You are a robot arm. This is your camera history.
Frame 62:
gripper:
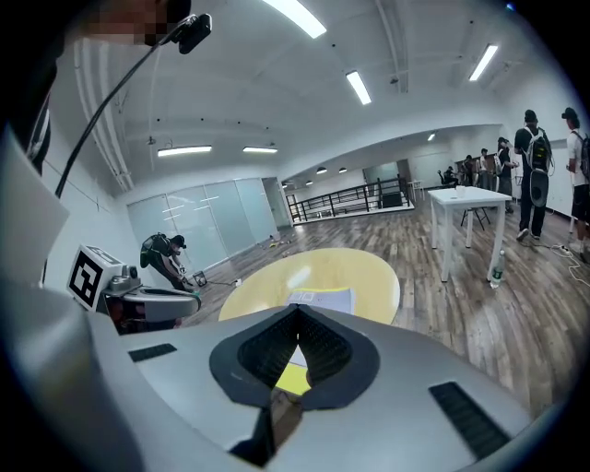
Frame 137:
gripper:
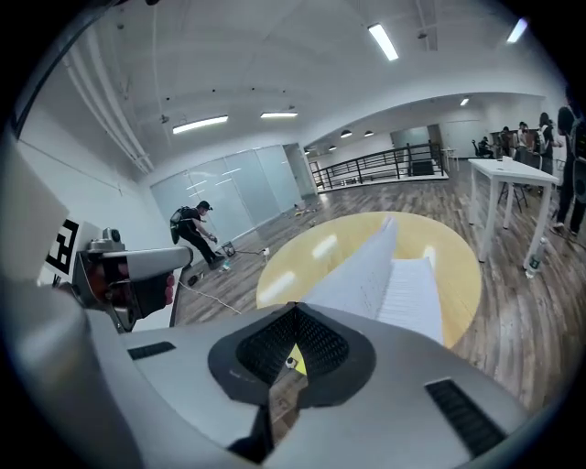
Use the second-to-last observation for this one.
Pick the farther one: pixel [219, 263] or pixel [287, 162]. pixel [287, 162]
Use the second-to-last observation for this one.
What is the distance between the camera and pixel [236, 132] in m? 3.29 m
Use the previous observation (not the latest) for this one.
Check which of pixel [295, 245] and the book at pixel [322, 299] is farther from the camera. pixel [295, 245]
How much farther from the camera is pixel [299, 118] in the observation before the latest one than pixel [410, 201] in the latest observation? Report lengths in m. 1.48 m
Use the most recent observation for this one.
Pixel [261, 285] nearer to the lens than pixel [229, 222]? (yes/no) yes
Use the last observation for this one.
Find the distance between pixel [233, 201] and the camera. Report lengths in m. 3.82 m
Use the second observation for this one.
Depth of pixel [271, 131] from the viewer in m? 4.14 m
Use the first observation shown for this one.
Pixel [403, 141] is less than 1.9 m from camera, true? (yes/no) no
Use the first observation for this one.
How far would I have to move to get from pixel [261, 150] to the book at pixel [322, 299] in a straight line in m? 4.44 m
